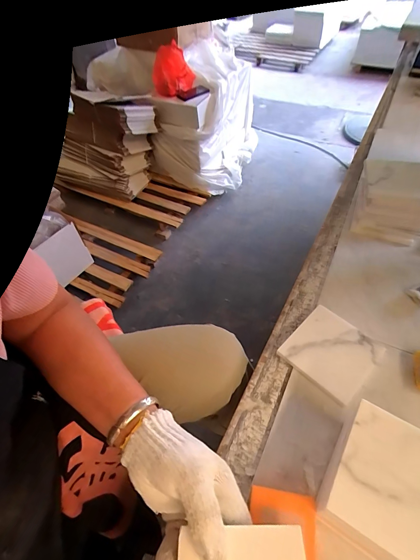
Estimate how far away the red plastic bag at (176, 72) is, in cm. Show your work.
Opposite edges: (160, 46), (184, 91)
True span ≈ 24.8 cm
Apparent span = √((184 - 160)² + (91 - 46)²) = 51 px
Focal length ≈ 300 px
Distance = focal length × true span / apparent span = 300 × 24.8 / 51 = 145.9 cm
